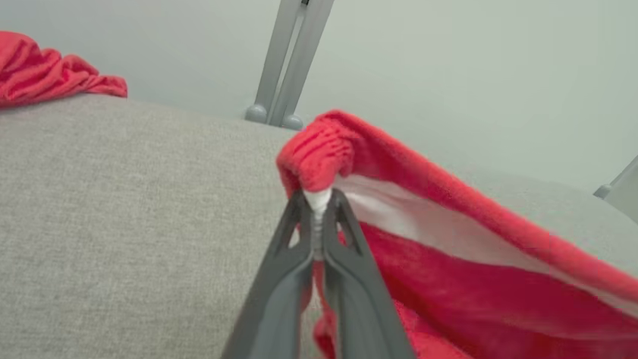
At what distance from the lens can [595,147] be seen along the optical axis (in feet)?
3.075

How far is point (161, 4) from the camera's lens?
0.560 metres

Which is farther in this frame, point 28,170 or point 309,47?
point 309,47

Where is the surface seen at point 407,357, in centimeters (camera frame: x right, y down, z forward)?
(1.5, 2.9, 6.1)

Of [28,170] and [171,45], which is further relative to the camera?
[171,45]

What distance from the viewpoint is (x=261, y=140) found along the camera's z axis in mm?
365

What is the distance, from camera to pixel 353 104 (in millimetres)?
721

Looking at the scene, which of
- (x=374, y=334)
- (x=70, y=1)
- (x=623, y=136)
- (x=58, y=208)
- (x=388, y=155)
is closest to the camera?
(x=374, y=334)

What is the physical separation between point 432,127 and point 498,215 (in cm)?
72.1

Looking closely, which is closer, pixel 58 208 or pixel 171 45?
pixel 58 208

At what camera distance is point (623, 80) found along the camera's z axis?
81.7 centimetres

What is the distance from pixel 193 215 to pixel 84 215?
6.4 cm

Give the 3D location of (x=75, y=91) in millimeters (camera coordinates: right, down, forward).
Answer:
(-222, -81, 328)

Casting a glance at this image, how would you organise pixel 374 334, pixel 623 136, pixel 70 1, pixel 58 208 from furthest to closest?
pixel 623 136
pixel 70 1
pixel 58 208
pixel 374 334

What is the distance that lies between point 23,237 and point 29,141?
92mm

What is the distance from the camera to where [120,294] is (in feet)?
0.607

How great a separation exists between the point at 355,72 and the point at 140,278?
571mm

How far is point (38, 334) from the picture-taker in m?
0.158

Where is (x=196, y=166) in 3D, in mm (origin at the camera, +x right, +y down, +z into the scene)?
(-96, -10, 287)

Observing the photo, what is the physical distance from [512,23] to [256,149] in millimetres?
589

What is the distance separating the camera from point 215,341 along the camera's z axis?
184 millimetres

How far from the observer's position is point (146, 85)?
63.2 centimetres

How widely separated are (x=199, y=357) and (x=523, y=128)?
2.863 ft
